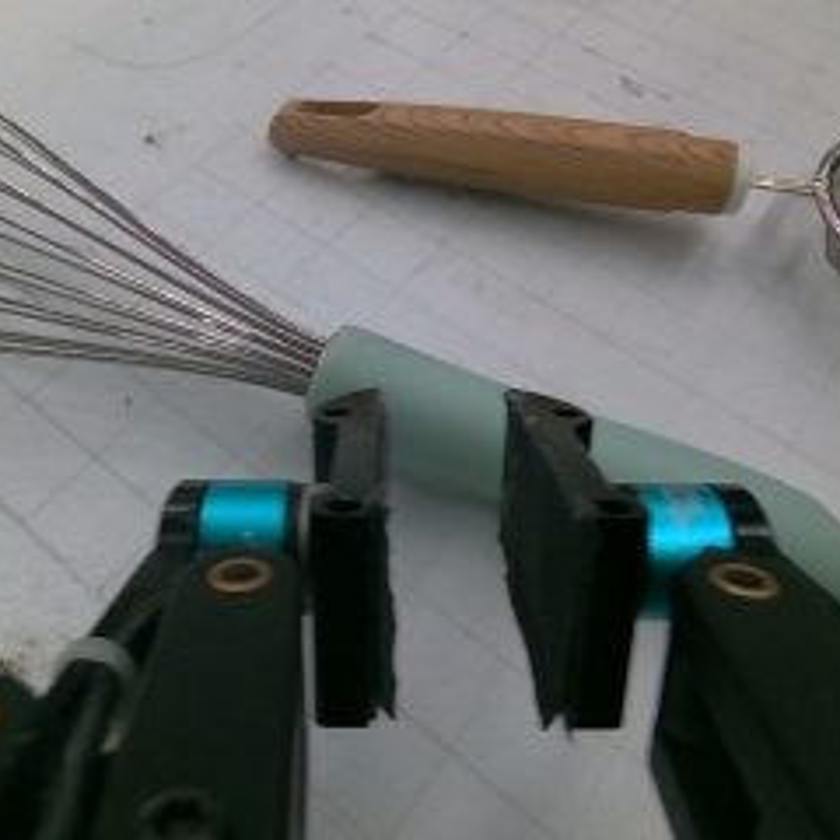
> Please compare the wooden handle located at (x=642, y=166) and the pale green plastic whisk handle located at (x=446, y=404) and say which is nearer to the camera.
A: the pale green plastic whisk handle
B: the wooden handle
A
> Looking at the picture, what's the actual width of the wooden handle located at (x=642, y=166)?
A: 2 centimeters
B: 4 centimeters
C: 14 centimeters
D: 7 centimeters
A
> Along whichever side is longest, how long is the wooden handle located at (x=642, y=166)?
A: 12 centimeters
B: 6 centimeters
A
